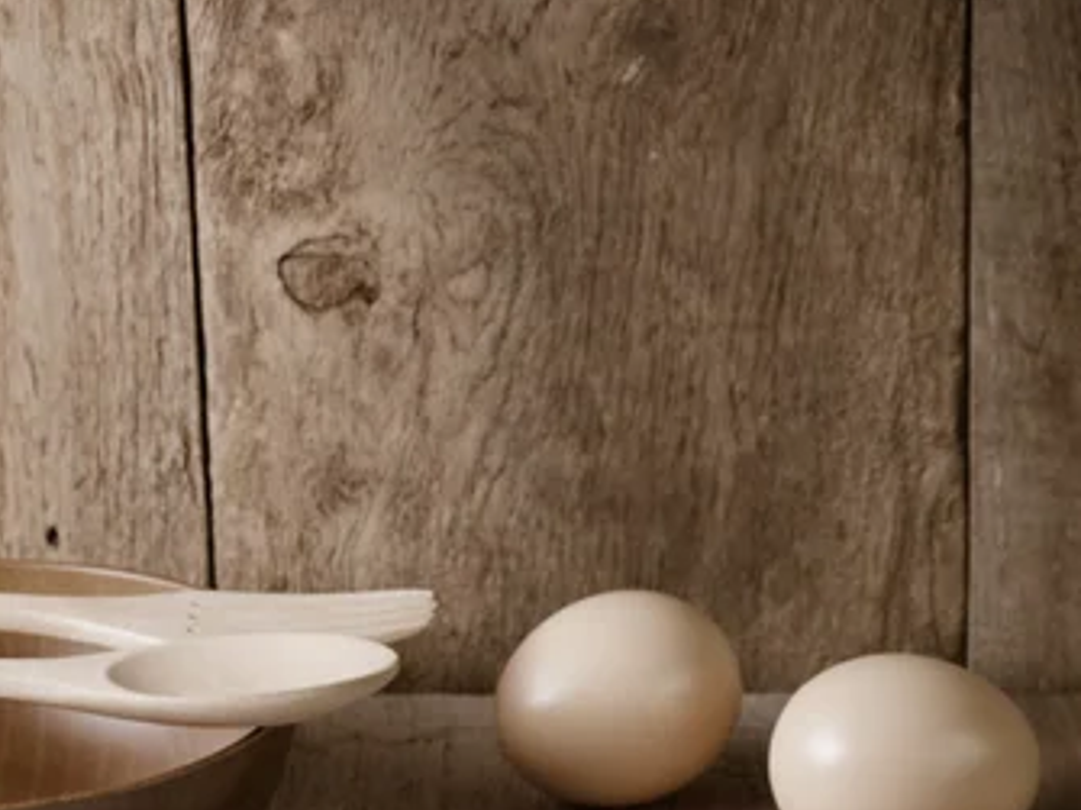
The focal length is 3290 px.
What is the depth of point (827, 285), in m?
0.766
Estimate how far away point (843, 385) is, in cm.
77.4
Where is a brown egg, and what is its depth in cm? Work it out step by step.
Location: (901, 766)
Opposite edges: (769, 759), (1037, 769)
Apparent size = √((1037 − 769)² + (769 − 759)²) = 268 px
True size ≈ 5.5 cm
Depth = focal length × true size / apparent size = 3290 × 5.5 / 268 = 67.5 cm
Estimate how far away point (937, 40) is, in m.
0.746
